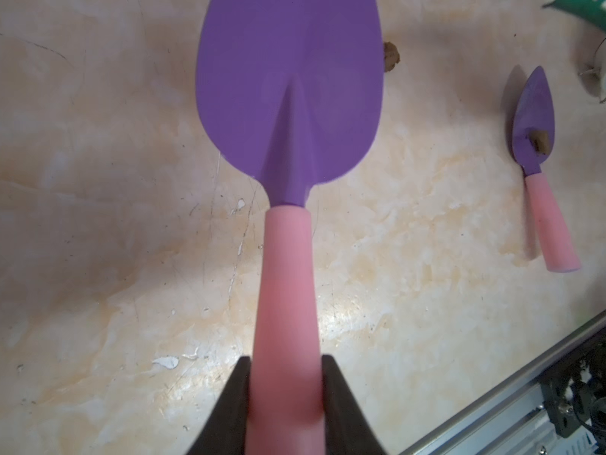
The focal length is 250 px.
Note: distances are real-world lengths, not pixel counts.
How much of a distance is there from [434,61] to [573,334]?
355 mm

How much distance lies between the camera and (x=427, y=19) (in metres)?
0.27

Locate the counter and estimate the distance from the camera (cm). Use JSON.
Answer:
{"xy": [75, 236], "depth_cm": 15.8}

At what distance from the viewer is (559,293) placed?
337mm

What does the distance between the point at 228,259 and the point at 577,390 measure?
0.42 m

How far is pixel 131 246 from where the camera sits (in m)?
0.17

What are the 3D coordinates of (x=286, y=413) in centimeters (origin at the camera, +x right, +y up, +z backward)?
(-0.5, -4.6, -6.8)

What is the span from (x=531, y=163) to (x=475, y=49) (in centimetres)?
13.7

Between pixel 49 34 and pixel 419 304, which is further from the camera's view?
pixel 419 304

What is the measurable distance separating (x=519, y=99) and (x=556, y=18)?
0.15 meters

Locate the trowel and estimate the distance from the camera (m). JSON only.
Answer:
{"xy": [291, 98], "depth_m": 0.092}

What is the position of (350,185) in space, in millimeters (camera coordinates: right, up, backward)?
(42, 35, -235)

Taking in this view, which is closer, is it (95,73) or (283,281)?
(283,281)

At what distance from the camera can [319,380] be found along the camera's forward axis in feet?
0.25

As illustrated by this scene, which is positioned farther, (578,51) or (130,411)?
(578,51)

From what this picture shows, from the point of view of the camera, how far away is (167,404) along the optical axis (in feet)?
0.58

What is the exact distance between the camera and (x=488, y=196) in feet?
0.98

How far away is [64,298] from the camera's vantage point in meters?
0.15

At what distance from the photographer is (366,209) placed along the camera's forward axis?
0.24 metres
